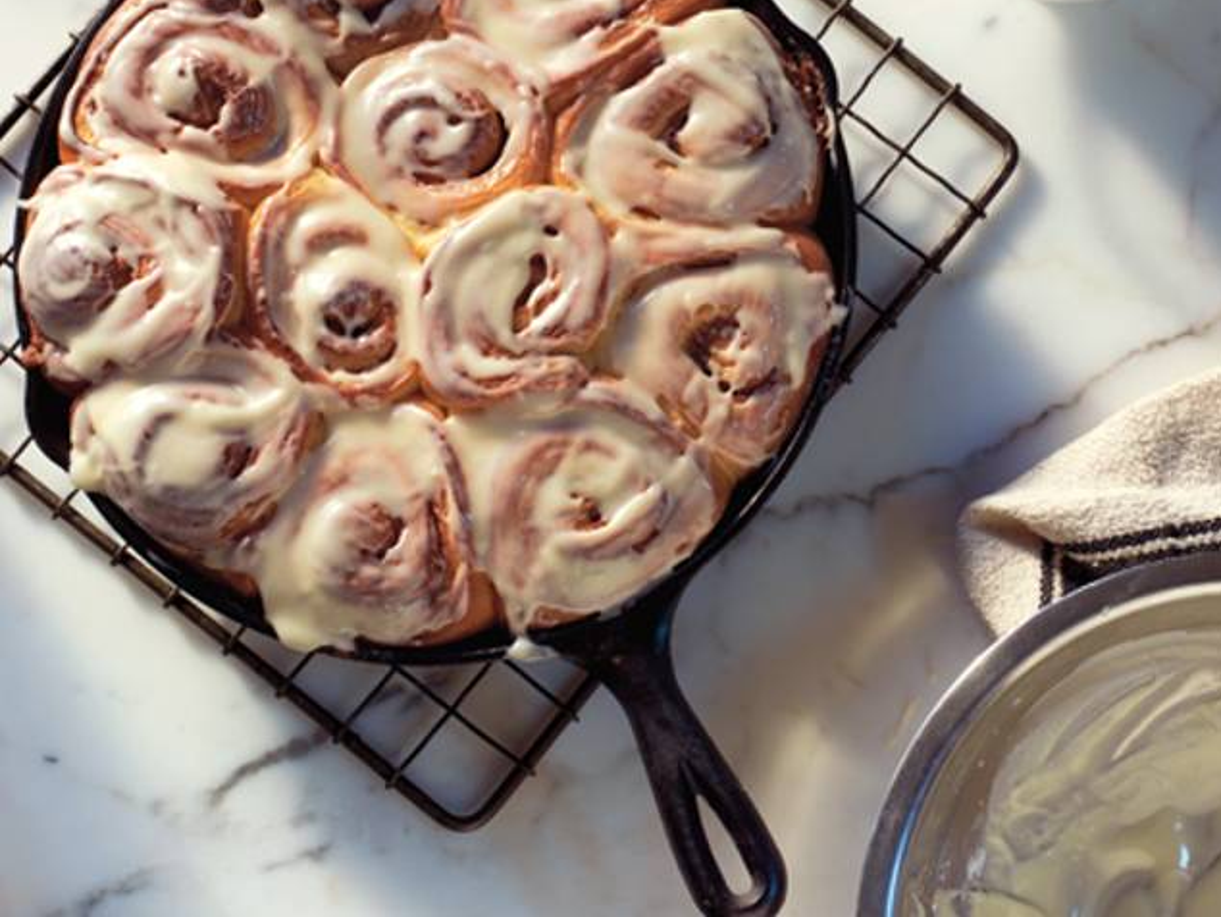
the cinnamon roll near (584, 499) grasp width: 79 mm.
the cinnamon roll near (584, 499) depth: 984 mm.
